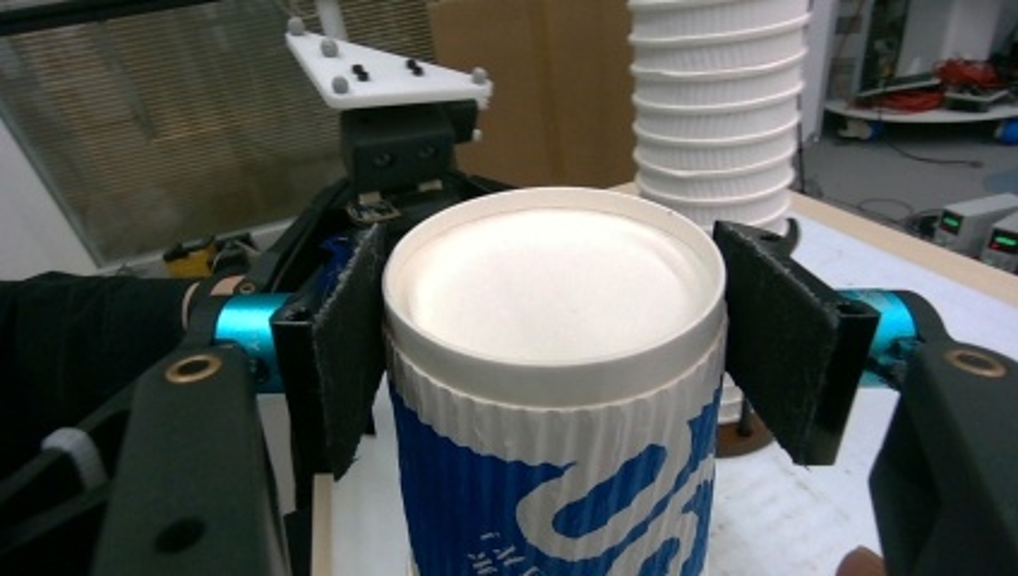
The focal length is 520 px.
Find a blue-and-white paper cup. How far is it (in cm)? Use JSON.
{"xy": [555, 320], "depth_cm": 8.6}
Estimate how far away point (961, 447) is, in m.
0.055
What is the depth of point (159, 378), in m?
0.065
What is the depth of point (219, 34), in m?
2.128
